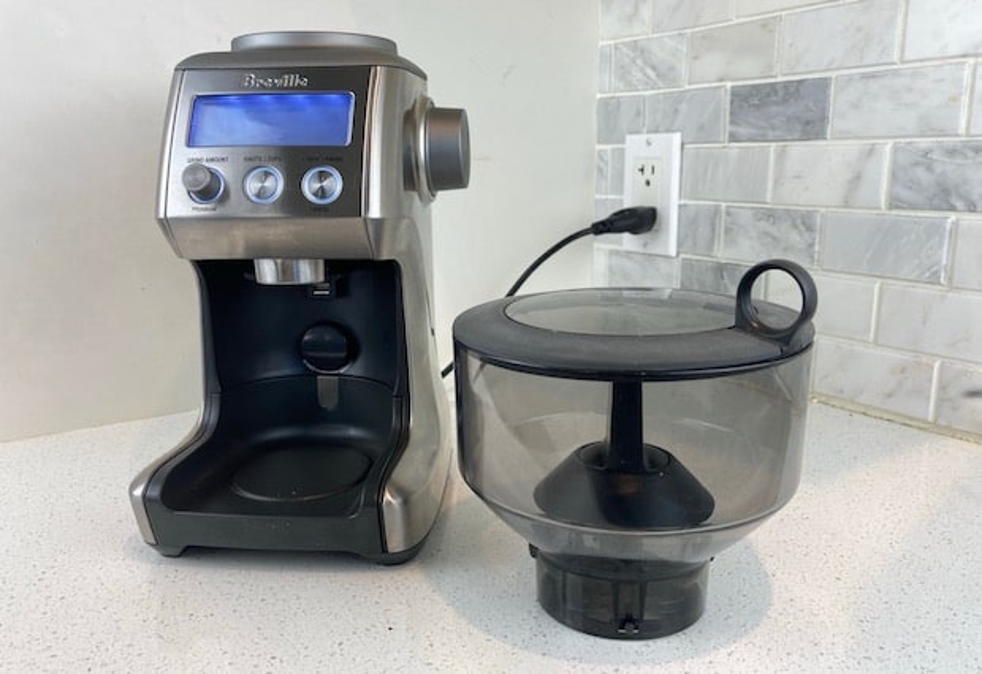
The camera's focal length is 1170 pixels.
Along the viewing direction, how far away is the grinder drip tray at (x=289, y=450)? Round it. Use a full sentence.

The grinder drip tray at (x=289, y=450) sits 67 cm from the camera.

Measured from the camera, is the silver grinder top housing farther than pixel (x=719, y=176)? Reply YES or NO.

NO

Distance from the silver grinder top housing at (x=353, y=171) to the black hopper lid at (x=640, y=329)? Round it. Use a full sentence.

Between the black hopper lid at (x=640, y=329) and the silver grinder top housing at (x=353, y=171), the distance is 16 cm.

More than 30 cm between the camera and the black hopper lid? Reply YES or NO.

YES

Find out if pixel (x=368, y=113) is farther than 20 cm from the camera
Reply YES or NO.

YES

What's the range from the camera to pixel (x=344, y=564)? Round it. Use a full sentence.

From where the picture was taken, pixel (x=344, y=564) is about 60 cm away.

I'd like the distance from the camera to pixel (x=787, y=223). Round it. Tell me briefly.

Along the camera's viewing axis, pixel (x=787, y=223) is 83 cm out.

